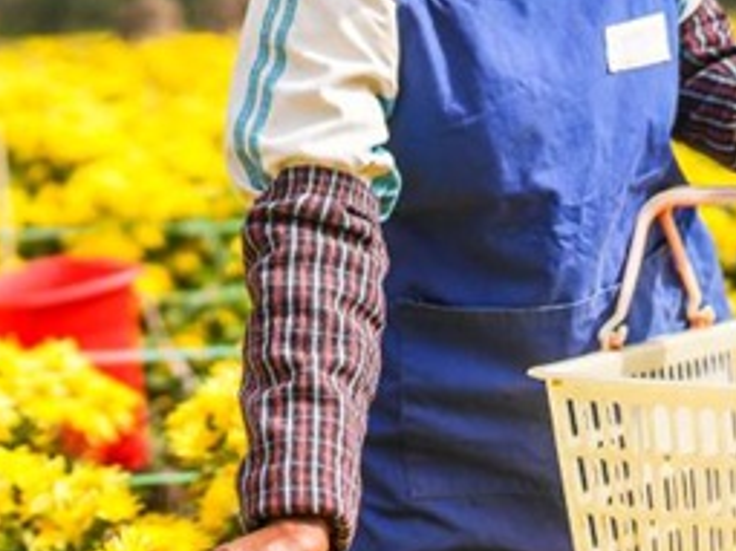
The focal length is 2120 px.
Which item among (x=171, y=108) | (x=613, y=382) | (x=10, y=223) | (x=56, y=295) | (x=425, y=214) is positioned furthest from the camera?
(x=171, y=108)

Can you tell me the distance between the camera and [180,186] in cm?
658

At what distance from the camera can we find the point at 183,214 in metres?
6.29

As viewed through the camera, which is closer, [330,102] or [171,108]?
[330,102]

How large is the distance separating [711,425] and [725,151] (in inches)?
25.7

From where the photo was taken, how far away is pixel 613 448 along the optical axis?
1.79m

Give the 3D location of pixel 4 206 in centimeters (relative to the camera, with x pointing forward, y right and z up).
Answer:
(613, -106, 20)

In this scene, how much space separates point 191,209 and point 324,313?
4.53 meters

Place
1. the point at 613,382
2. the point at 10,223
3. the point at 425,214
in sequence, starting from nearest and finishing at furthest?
the point at 613,382, the point at 425,214, the point at 10,223

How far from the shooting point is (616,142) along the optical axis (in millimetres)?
2137

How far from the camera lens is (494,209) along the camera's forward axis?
2.06 meters

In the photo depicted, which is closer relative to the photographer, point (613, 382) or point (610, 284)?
point (613, 382)

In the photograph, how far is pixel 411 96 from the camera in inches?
79.7

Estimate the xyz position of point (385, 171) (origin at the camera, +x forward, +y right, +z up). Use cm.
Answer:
(195, 2, 9)

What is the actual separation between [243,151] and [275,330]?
8.2 inches

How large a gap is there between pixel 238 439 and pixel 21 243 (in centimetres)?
414

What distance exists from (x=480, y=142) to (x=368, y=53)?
14cm

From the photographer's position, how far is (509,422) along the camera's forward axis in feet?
6.95

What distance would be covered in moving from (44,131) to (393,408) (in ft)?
17.8

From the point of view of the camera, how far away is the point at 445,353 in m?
2.11

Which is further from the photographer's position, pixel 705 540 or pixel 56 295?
pixel 56 295

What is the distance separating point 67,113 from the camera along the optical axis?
25.8 feet

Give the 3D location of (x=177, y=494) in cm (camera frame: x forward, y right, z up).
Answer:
(374, -33, -39)
